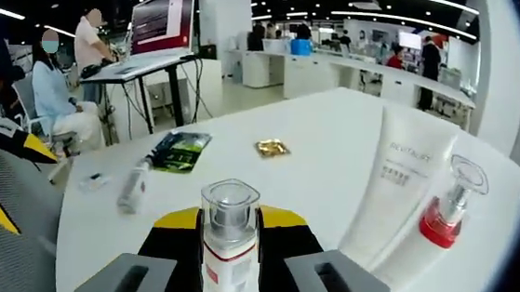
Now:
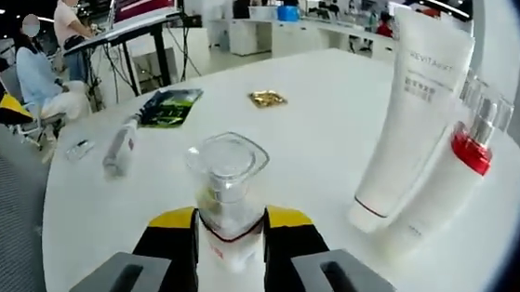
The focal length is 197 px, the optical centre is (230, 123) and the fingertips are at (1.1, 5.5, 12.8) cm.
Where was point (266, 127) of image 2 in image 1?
[267, 178]
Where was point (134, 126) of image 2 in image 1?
[146, 169]
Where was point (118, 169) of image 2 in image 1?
[130, 208]
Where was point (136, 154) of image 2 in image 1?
[148, 196]
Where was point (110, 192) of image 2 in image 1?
[121, 225]
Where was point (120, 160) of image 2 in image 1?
[132, 200]
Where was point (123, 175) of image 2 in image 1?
[134, 212]
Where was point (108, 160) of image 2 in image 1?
[121, 200]
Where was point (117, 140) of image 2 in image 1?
[130, 182]
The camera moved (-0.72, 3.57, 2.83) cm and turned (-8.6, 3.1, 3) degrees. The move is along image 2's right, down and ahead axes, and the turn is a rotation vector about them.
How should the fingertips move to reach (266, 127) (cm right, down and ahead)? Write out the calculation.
In image 1: (267, 178)
Lens distortion: too large to triangulate
Estimated depth ≈ 30.6 cm
Right of the camera = (x − centre x) × depth ÷ focal length = (266 − 230) × 30.6 ÷ 197 = 5.6 cm
Down from the camera = (y − centre y) × depth ÷ focal length = (127 − 123) × 30.6 ÷ 197 = 0.6 cm
Offset = (right, down, depth) − fingertips = (5.6, 0.6, 30.6) − (1.1, 5.5, 12.8) = (4.5, -4.9, 17.8) cm
Between the fingers? no
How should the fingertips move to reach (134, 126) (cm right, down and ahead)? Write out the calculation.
In image 1: (146, 169)
Lens distortion: too large to triangulate
Estimated depth ≈ 29.8 cm
Right of the camera ≈ -15.9 cm
Down from the camera ≈ 0.4 cm
Offset = (right, down, depth) − fingertips = (-15.9, 0.4, 29.8) − (1.1, 5.5, 12.8) = (-17.0, -5.1, 17.0) cm
Between the fingers? no
